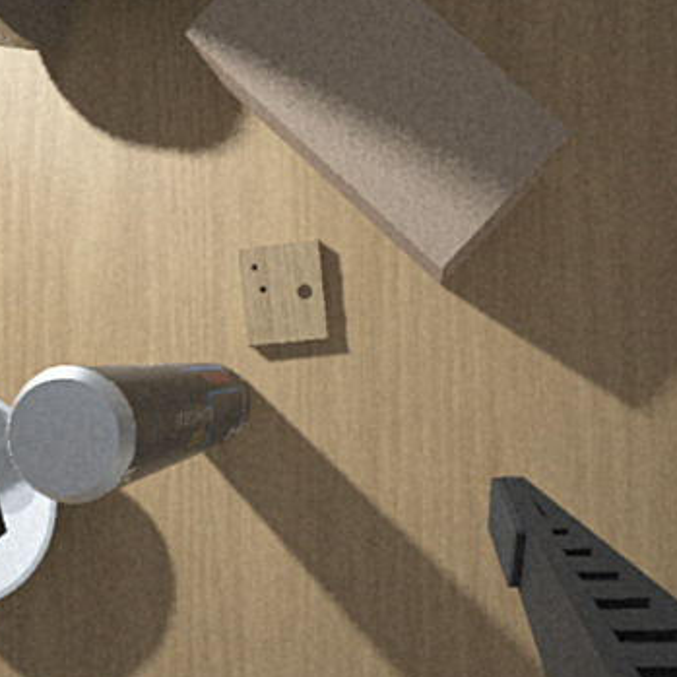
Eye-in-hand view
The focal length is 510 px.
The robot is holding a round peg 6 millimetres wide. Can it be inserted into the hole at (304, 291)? Yes
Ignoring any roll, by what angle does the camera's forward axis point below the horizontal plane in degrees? 80
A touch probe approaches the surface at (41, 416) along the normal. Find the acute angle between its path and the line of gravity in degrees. 0
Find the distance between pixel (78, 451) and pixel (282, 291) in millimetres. 152
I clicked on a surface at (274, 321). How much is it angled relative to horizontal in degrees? 0
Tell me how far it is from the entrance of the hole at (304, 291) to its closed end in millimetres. 4
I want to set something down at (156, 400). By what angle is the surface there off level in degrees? 90
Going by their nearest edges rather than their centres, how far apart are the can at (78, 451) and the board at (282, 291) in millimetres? 18
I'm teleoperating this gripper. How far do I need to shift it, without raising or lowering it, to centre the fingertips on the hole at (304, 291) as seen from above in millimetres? 79
